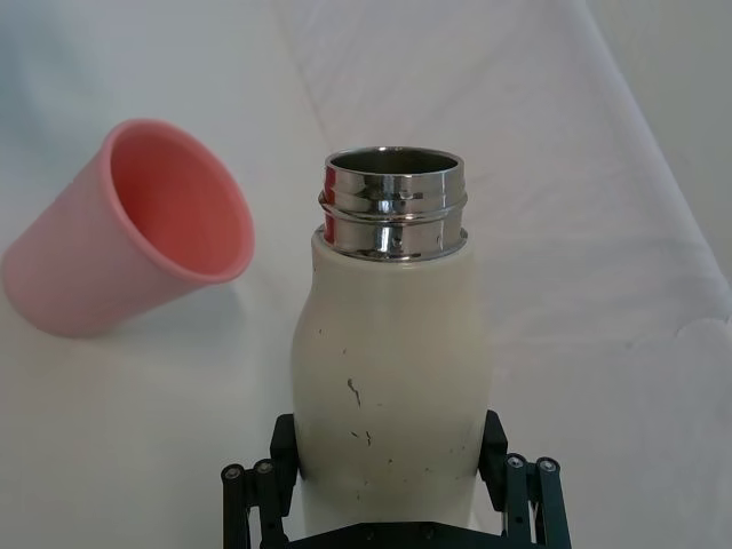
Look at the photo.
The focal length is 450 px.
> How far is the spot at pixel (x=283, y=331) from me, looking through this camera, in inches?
12.9 inches
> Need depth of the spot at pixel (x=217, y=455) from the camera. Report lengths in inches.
9.2 inches
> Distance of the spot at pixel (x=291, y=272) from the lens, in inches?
14.6 inches
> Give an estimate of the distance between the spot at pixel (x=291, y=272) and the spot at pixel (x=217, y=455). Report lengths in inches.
6.6 inches
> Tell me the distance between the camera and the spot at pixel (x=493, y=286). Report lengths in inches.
18.5 inches
